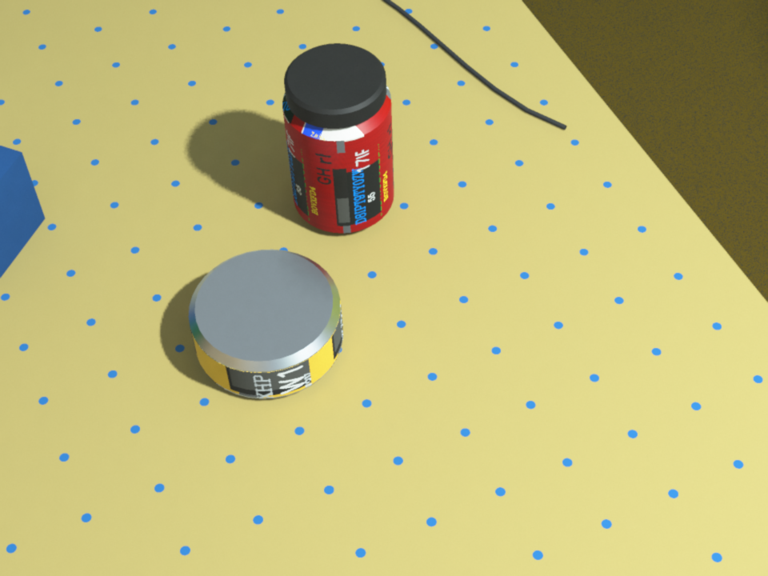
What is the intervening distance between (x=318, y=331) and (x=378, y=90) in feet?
0.453

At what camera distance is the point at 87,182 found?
0.844m

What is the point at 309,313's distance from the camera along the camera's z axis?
2.405 feet

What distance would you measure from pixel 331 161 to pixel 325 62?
0.056 m

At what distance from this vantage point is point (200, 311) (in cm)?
73.6

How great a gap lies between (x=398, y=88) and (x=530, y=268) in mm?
174

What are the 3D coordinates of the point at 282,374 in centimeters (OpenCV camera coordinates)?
(-5.5, 4.7, 72.0)

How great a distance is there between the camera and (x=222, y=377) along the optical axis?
0.731 meters

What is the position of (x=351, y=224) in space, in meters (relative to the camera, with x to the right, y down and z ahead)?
(-0.020, -0.038, 0.800)

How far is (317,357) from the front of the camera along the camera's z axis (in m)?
0.726

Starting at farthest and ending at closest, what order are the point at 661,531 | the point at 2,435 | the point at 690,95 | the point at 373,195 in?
the point at 690,95 > the point at 373,195 > the point at 2,435 > the point at 661,531

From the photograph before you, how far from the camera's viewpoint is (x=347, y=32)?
36.38 inches

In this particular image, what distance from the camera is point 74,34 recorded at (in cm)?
93.0

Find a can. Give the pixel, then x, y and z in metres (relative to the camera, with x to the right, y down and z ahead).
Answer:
(266, 323), at (-0.064, 0.020, 0.730)

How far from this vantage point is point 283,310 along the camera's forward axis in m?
0.735

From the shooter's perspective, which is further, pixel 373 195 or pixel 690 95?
pixel 690 95

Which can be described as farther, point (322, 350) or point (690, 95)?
point (690, 95)

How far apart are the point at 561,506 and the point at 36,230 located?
1.197 feet
